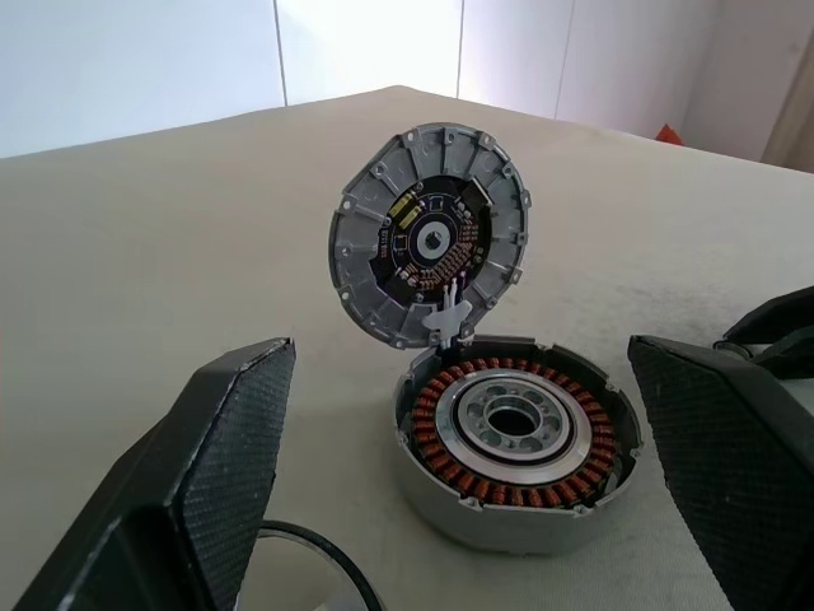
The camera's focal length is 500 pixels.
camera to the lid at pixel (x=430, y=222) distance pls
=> 18.3 centimeters
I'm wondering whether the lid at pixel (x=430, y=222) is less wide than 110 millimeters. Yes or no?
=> yes
